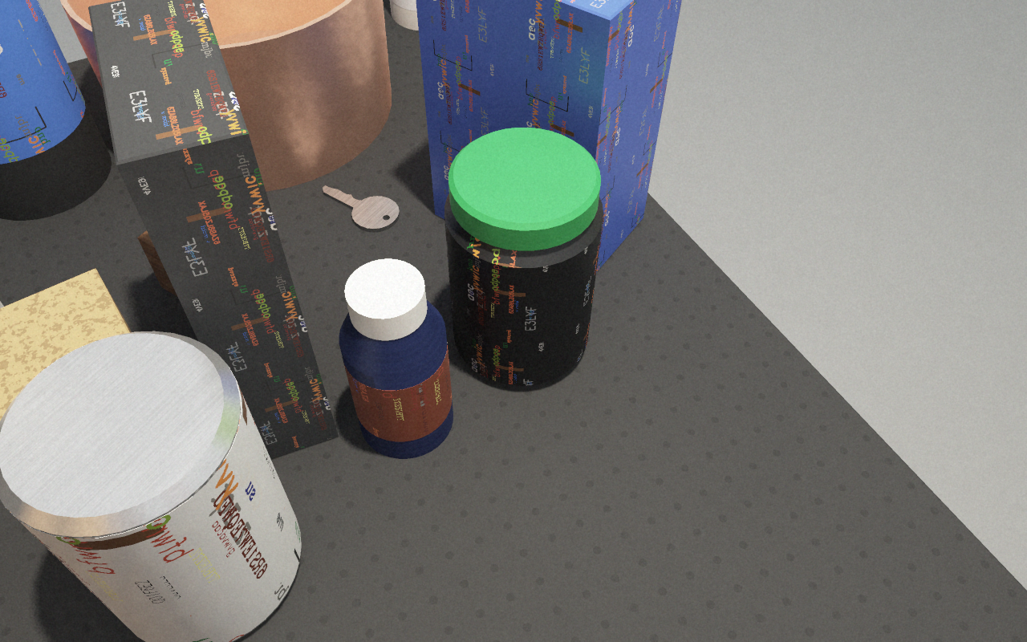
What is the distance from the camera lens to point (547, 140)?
34.6 centimetres

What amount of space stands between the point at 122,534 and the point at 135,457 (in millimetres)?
22

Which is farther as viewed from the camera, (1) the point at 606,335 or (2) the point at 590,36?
(1) the point at 606,335

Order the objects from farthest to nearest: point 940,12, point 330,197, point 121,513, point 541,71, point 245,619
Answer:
point 940,12
point 330,197
point 541,71
point 245,619
point 121,513

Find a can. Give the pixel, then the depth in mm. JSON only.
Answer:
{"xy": [152, 486], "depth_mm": 242}

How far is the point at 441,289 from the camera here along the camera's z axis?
1.430 ft

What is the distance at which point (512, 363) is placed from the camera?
0.38 metres

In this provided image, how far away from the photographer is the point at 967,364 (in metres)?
1.28

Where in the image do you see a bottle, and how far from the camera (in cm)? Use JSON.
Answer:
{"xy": [396, 360], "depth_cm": 32.1}

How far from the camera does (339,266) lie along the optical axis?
44.5 cm

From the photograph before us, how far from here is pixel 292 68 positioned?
1.408ft

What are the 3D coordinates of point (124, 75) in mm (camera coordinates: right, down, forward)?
(-122, -77, 262)

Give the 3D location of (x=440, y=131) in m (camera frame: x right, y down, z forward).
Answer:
(-0.036, -0.095, 0.418)

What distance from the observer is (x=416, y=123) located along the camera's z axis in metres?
0.52

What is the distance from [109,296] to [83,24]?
0.15 meters

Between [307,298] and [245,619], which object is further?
[307,298]

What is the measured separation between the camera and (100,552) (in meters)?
0.24

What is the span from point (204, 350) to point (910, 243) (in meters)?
1.41

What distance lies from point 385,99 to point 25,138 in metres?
0.20
